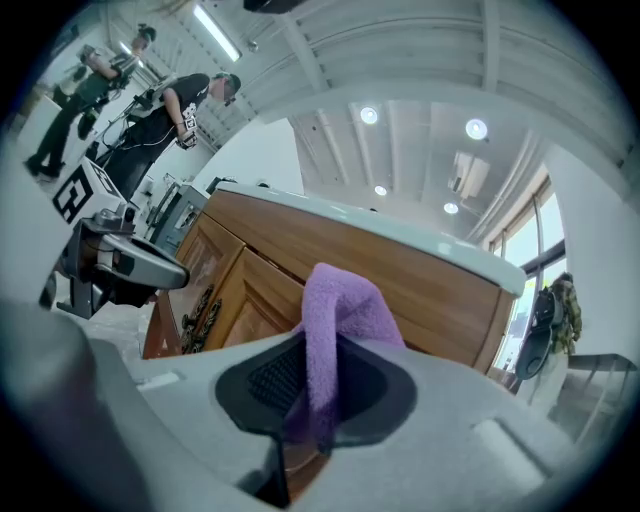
From where the picture was taken, pixel (382,136) is about 461 cm away.
Between pixel (346,268) and pixel (349,355), the greater distance from the camera belongs to pixel (346,268).
Going straight from pixel (349,355) to pixel (382,136) covers 686 cm.
From where the picture was taken, pixel (254,235) is about 20 cm away.
In camera coordinates, pixel (333,246) has a depth of 15 cm.
